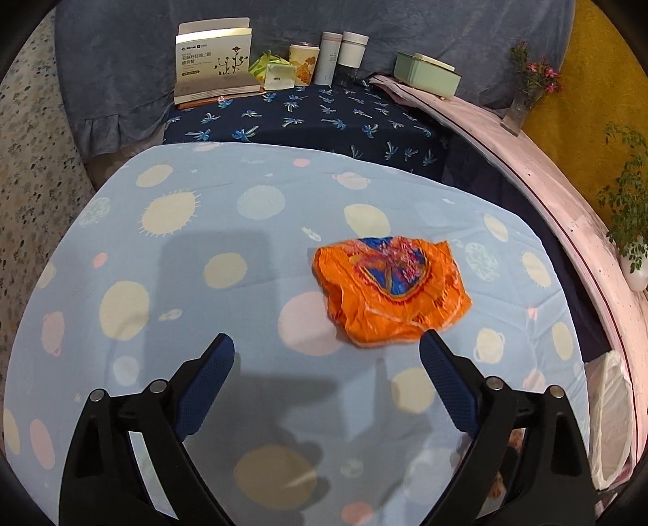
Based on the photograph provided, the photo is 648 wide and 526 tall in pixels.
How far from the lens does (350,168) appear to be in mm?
285

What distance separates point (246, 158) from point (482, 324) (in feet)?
1.02

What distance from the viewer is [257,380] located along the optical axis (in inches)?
5.38

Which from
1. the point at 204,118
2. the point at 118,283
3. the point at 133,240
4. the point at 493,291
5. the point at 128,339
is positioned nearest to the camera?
the point at 128,339

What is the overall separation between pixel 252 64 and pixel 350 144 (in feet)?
1.37

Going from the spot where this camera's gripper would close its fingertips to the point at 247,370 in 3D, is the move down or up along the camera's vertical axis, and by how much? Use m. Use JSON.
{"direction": "down", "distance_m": 0.032}

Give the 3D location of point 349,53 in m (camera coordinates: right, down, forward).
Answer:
(0.079, -0.656, 0.575)

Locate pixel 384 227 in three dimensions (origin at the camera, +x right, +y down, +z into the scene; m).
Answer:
(0.058, -0.033, 0.232)

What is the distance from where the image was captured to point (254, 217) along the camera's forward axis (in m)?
0.21

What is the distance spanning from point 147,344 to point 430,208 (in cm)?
30.5

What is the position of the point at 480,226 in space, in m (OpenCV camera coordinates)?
(0.198, -0.046, 0.270)

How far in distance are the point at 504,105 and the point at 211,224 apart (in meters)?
1.33

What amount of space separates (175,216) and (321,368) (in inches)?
7.43

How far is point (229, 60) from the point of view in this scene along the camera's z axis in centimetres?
47.6

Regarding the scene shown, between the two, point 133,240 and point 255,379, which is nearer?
point 255,379

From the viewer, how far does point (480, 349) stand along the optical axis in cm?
17.2

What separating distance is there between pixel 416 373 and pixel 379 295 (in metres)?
0.06

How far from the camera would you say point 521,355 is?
0.17 m

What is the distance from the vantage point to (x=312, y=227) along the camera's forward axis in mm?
216

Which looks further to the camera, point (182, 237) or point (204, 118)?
point (204, 118)

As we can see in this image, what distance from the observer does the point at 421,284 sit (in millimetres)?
180

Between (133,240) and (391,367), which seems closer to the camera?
(391,367)

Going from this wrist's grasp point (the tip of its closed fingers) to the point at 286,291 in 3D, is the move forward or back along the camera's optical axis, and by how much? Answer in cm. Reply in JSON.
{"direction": "forward", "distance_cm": 4.6}

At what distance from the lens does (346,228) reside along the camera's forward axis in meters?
0.22

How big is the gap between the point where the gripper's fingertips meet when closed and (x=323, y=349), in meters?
0.03

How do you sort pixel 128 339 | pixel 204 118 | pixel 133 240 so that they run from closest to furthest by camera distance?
pixel 128 339 → pixel 133 240 → pixel 204 118

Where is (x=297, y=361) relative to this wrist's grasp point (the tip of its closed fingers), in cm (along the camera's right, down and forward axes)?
(-1.7, 2.8, 1.8)
